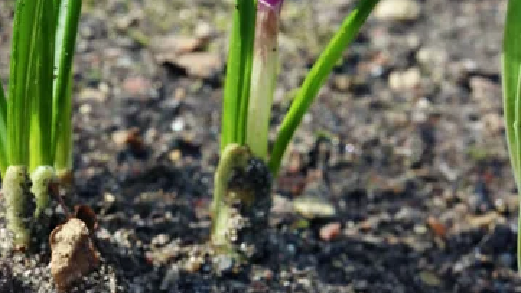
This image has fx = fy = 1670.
I'm about to grab the small stone near (71, 253). How wide is it?
About 0.007 m across.
How wide should I open the fingers to get around the green flower stem near (263, 80)?
Somewhere near 0.004 m.
I'd like the real length of the green flower stem near (263, 80), please.
Looks like 0.022 m.
